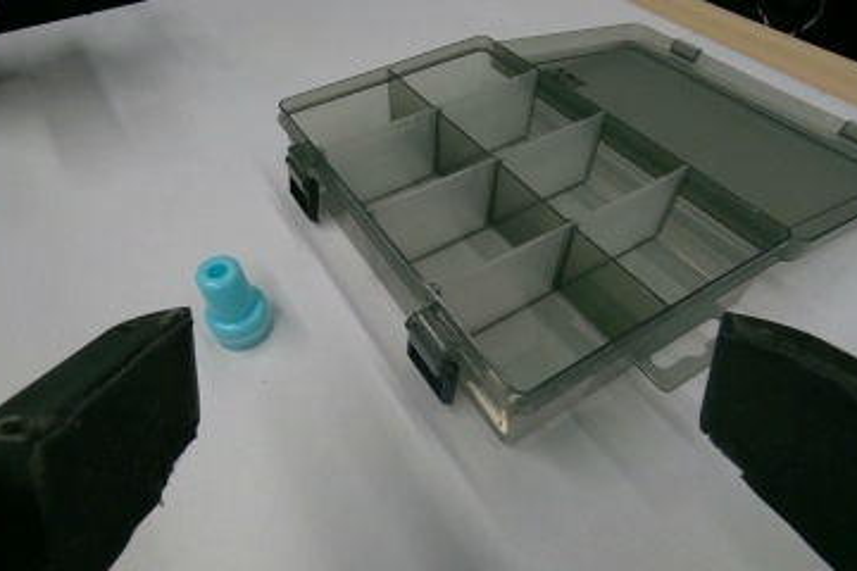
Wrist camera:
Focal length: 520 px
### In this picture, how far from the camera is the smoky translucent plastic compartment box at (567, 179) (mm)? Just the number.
264

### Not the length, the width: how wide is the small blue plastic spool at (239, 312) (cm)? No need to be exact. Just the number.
2

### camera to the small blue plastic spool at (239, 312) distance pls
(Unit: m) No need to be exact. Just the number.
0.21

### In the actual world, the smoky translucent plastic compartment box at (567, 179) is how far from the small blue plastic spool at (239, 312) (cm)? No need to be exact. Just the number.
17

